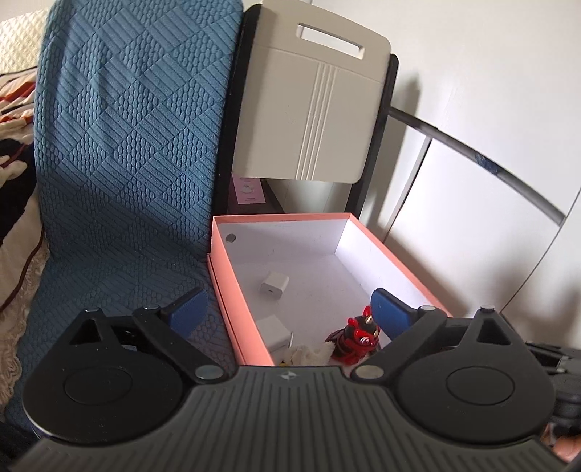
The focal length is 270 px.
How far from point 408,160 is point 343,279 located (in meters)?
0.337

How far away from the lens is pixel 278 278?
0.512 metres

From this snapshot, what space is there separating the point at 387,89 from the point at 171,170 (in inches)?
18.44

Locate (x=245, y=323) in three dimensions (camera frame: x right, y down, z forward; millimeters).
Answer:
(-56, 118, 323)

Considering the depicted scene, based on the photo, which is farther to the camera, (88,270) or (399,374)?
(88,270)

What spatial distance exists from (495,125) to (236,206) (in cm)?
119.6

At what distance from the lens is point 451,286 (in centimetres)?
53.0

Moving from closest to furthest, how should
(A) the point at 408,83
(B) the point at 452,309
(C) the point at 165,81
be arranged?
(C) the point at 165,81 < (B) the point at 452,309 < (A) the point at 408,83

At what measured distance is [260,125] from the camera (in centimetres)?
44.9

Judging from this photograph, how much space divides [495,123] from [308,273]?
0.522 m

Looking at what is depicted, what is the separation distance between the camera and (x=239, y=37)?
0.356 metres

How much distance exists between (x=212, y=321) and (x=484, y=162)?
0.607m

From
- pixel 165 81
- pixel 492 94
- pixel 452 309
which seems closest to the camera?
pixel 165 81

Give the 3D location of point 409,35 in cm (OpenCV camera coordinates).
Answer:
(33.9, -55.0, 57.3)

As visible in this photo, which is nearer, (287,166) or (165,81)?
(165,81)

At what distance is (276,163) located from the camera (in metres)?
0.499

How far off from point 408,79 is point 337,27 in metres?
0.317

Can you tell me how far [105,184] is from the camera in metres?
0.398

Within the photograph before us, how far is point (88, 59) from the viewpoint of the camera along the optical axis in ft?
0.919

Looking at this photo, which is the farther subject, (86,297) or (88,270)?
(88,270)

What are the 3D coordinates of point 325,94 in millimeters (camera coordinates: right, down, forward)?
(67, -254, 469)

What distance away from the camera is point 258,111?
435mm

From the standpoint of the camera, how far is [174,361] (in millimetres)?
63
